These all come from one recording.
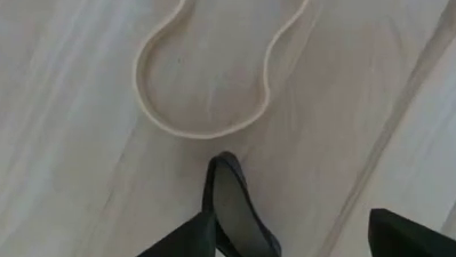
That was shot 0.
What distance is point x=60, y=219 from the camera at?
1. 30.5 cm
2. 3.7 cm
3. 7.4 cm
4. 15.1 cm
4. 15.1 cm
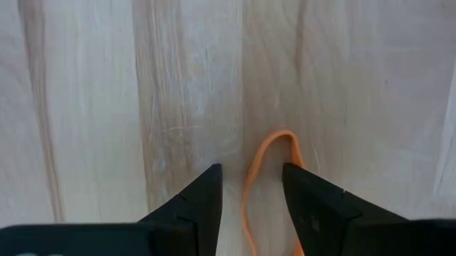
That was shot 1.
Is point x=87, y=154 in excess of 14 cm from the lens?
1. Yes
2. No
2. No
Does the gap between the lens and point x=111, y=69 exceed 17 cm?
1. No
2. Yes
1. No
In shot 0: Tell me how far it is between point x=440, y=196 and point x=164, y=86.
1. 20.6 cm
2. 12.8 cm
2. 12.8 cm
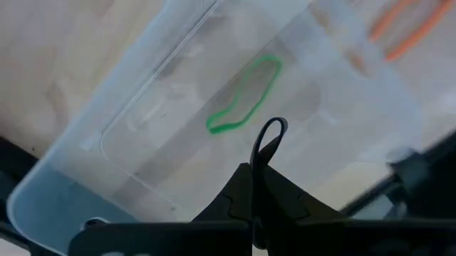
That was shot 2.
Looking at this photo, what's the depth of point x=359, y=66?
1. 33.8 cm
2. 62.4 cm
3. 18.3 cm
3. 18.3 cm
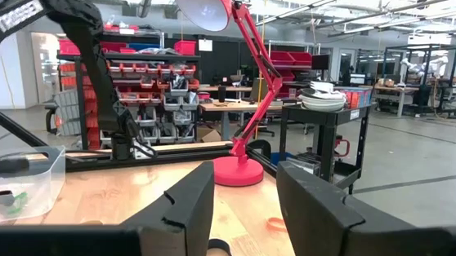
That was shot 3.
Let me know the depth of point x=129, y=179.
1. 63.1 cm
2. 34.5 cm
1. 63.1 cm
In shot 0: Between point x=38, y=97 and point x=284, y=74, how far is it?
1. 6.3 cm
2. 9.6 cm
2. 9.6 cm
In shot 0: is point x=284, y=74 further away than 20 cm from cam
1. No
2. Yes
1. No
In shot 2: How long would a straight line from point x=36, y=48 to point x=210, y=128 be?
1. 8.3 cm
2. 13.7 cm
2. 13.7 cm
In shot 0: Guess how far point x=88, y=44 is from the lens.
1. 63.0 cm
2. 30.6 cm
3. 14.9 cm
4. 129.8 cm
3. 14.9 cm
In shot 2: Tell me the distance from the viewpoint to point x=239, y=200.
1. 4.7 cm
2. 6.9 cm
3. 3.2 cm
2. 6.9 cm
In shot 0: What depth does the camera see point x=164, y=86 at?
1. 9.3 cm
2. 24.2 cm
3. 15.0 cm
3. 15.0 cm
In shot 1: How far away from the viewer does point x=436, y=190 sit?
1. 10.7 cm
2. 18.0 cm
1. 10.7 cm
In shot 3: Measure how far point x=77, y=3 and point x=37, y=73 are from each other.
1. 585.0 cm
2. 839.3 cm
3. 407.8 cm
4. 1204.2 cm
1. 585.0 cm
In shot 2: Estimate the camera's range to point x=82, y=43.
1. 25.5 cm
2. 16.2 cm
2. 16.2 cm
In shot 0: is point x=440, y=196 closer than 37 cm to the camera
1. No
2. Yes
2. Yes
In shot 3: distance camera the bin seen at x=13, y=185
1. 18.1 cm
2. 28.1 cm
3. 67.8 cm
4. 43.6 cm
4. 43.6 cm
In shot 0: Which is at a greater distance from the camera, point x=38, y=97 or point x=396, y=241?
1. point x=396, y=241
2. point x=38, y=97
2. point x=38, y=97
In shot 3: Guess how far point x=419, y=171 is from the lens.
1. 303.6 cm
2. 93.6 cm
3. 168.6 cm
1. 303.6 cm
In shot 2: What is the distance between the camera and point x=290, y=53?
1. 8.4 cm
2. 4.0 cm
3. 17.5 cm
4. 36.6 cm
3. 17.5 cm
